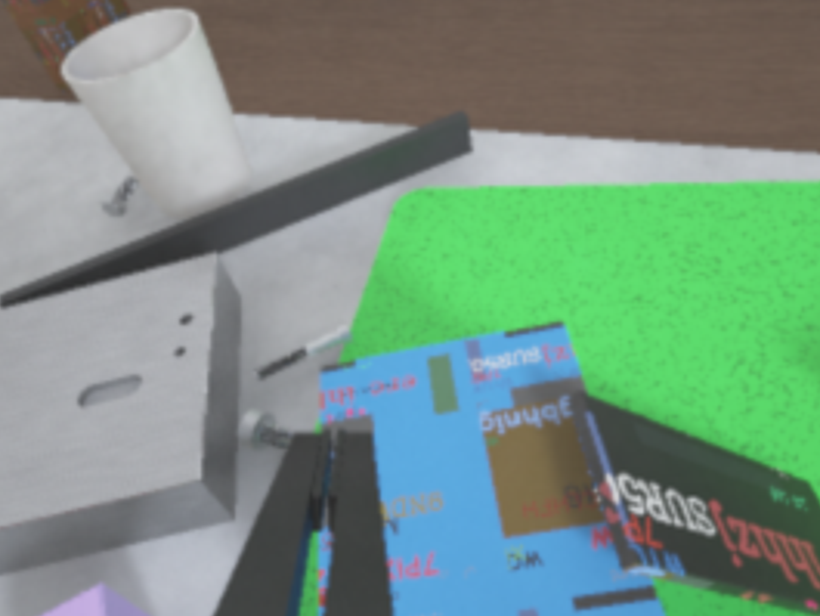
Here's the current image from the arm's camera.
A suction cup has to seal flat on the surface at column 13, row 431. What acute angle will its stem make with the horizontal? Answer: Roughly 90 degrees.
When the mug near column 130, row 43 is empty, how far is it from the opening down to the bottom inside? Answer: Roughly 8.7 cm.
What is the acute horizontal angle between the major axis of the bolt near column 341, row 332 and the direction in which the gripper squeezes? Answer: Roughly 23 degrees.
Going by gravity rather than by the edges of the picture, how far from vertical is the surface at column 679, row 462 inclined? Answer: Roughly 44 degrees.
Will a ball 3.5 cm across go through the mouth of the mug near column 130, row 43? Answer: Yes.
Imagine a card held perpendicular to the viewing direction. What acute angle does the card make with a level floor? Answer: Roughly 43 degrees.
